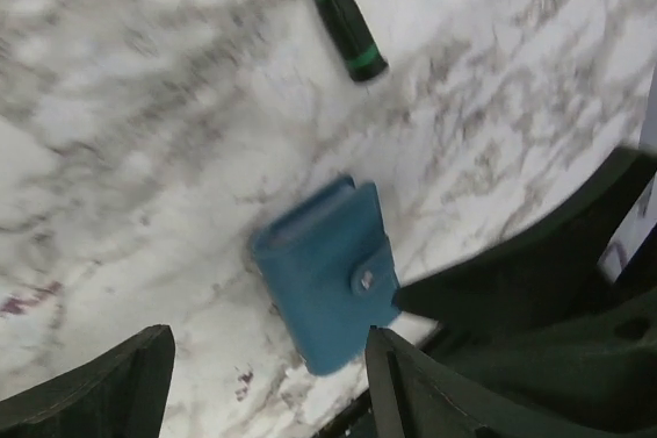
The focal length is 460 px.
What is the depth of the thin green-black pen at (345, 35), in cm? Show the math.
True size ≈ 1.6 cm
Edge pixels: (334, 41), (366, 25)
Size in the image = √((366 − 334)² + (41 − 25)²) = 36 px
Distance from the camera = focal length × true size / size in the image = 460 × 1.6 / 36 = 20.4 cm
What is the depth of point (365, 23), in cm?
21.2
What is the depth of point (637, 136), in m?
0.504
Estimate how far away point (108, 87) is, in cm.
17.1
